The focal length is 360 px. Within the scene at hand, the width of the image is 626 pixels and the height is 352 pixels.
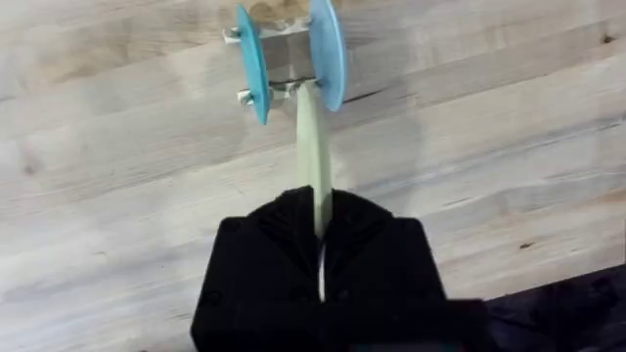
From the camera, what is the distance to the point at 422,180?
474 mm

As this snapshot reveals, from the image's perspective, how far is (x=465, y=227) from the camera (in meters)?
0.500

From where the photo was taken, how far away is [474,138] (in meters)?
0.462

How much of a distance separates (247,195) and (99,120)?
193 mm

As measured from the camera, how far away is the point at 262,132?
43.8 centimetres

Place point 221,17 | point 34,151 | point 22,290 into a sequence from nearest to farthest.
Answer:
1. point 221,17
2. point 34,151
3. point 22,290

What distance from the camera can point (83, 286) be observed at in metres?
0.480

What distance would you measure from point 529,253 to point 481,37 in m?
0.318

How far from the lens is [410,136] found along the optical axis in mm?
454

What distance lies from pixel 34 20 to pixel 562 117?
0.631m

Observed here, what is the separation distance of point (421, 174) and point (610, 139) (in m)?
0.260

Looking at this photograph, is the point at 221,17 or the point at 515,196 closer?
the point at 221,17

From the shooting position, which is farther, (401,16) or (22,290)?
(22,290)

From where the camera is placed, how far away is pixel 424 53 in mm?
424

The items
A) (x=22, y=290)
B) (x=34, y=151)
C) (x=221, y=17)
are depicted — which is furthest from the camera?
(x=22, y=290)

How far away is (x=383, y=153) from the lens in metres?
0.458

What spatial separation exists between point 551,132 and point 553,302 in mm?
1369

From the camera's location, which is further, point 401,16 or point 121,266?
point 121,266

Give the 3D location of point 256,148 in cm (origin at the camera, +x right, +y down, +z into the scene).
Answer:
(-7.5, -2.8, 44.3)

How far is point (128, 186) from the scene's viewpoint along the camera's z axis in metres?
0.444

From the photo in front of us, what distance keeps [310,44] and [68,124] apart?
29.6 cm

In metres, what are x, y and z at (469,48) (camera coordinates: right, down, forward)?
(0.181, -0.146, 0.426)

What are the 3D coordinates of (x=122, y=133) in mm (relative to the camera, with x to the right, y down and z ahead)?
(-231, -45, 424)
